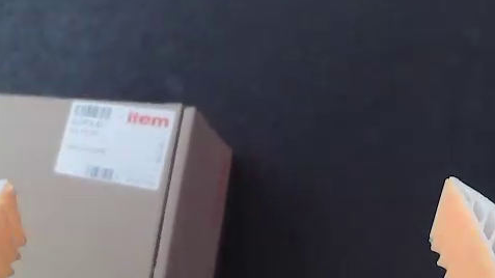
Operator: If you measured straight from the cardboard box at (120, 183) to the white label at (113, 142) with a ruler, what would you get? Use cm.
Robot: Roughly 2.5 cm.
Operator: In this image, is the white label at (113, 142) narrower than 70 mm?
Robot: Yes.
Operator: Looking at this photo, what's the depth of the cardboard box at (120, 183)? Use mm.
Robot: It's about 307 mm away.
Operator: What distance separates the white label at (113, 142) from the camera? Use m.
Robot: Maybe 0.318 m.
